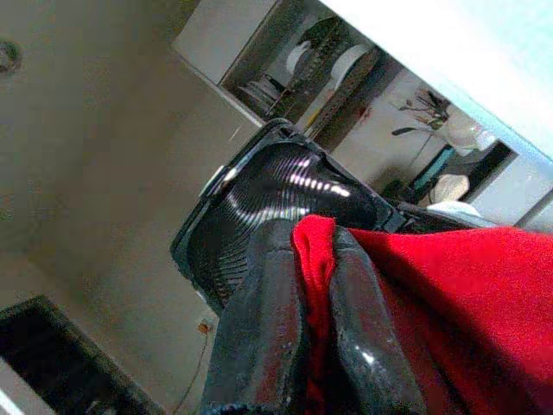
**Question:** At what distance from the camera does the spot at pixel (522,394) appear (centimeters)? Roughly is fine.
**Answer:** 8cm

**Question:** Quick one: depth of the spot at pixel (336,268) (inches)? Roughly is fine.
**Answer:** 3in

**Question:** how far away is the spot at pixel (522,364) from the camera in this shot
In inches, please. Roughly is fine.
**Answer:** 3in

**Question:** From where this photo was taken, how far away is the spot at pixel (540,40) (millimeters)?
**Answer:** 212mm

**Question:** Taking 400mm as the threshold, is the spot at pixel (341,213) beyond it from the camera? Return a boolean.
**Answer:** true

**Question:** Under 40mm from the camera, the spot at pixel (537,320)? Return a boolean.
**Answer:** false

